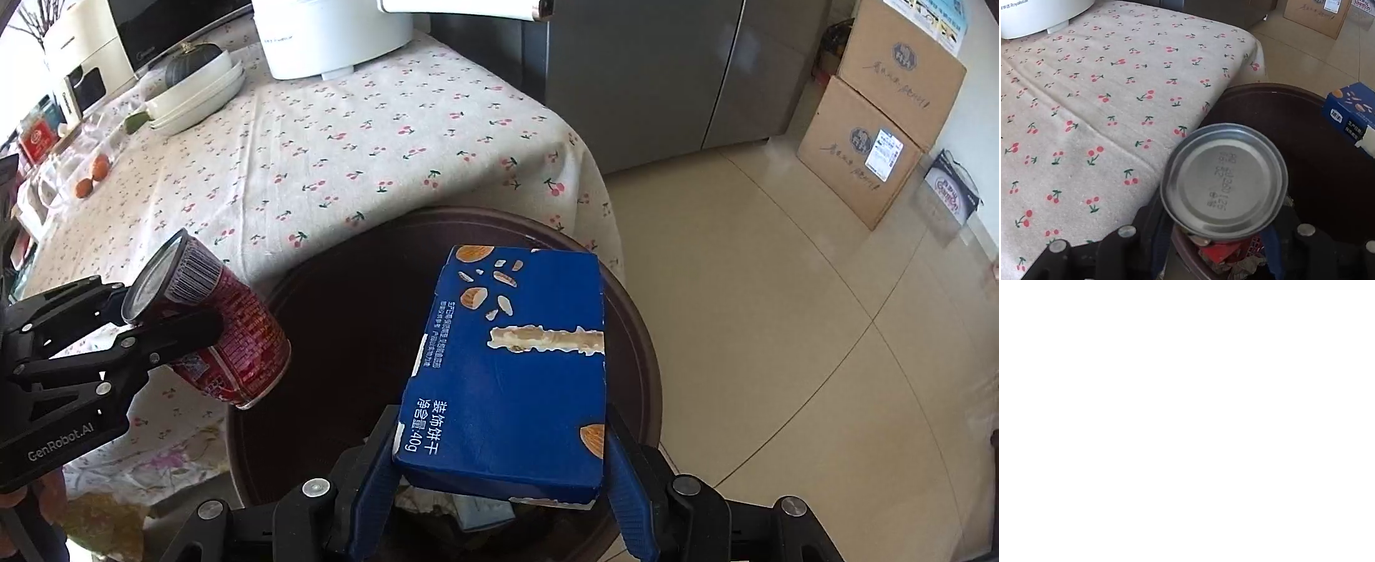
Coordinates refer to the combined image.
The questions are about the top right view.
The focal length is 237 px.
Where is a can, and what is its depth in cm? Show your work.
Pixel: (1224, 182)
Edge pixels: (1179, 144), (1270, 223)
Apparent span = sqrt((1270 - 1179)^2 + (223 - 144)^2) = 121 px
True span: about 5.0 cm
Depth = focal length * true span / apparent span = 237 * 5.0 / 121 = 9.8 cm
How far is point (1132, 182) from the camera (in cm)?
15.3
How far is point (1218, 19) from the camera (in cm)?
64.7
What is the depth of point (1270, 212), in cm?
8.6
